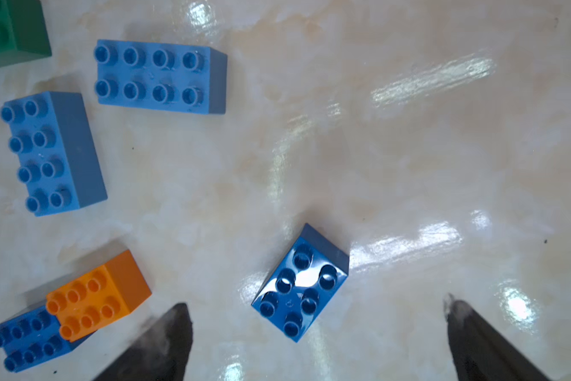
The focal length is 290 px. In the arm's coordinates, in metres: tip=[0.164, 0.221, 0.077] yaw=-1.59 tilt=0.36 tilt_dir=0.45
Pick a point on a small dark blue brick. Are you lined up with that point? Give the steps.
Small dark blue brick: pixel (301, 281)
Going straight down, the gripper lands at: (338, 233)
Offset right in the image ≈ -0.018 m
Offset up in the image ≈ -0.018 m
Image right, in the arm's axes = (cos(yaw), sin(yaw)) = (cos(-1.59), sin(-1.59)) = (-0.019, -1.000)
Image up, in the arm's axes = (-sin(yaw), cos(yaw)) = (1.000, -0.019)
Move = offset right × image right + offset up × image up = -0.018 × (-0.019, -1.000) + (-0.018) × (1.000, -0.019) = (-0.018, 0.018) m
New position = tip + move = (0.164, 0.221) + (-0.018, 0.018) = (0.146, 0.239) m
Length of the move = √((-0.018)² + 0.018²) = 0.025 m
Lined up (within 0.02 m)? 0.025 ≥ 0.02, so no
